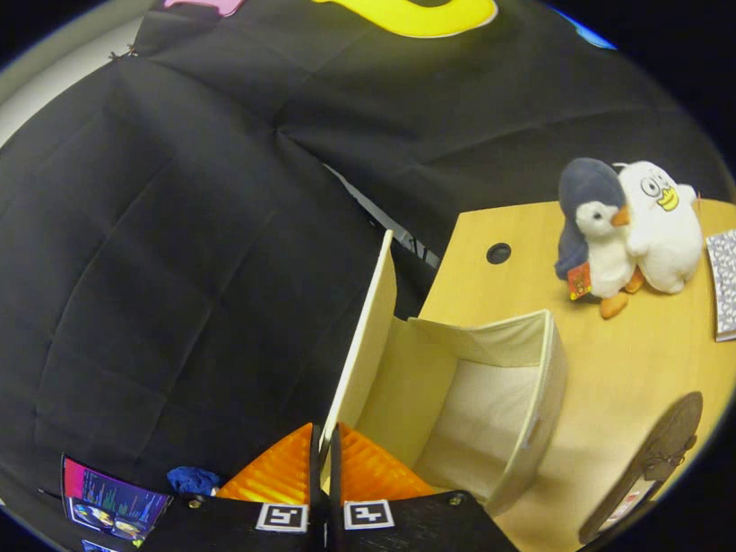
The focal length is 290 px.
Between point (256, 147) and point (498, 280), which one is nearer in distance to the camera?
point (498, 280)

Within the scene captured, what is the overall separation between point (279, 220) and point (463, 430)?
692 mm

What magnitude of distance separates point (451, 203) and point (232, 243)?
590mm

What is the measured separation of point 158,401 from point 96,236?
0.511 meters

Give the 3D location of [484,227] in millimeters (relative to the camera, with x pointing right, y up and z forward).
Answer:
(277, 136, 654)

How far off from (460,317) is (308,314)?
434 millimetres

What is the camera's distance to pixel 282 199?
0.755 metres

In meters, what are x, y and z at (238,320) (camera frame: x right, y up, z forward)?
(-0.327, -0.126, 0.689)

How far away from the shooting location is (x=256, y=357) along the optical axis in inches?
28.02

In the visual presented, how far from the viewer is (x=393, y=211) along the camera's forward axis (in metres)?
0.922

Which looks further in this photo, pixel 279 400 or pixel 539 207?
pixel 279 400

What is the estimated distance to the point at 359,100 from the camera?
572mm

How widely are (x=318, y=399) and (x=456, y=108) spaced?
94.6 centimetres

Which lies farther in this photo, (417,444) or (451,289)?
(451,289)

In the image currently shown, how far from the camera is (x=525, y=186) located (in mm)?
585

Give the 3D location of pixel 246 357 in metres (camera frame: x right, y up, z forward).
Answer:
(-0.315, -0.242, 0.696)

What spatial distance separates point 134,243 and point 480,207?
2.859 ft

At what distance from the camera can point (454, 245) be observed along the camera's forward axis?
26.67 inches

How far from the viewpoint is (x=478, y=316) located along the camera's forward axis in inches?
19.73

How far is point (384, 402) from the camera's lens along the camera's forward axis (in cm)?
30.0

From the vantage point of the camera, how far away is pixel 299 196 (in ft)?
2.566
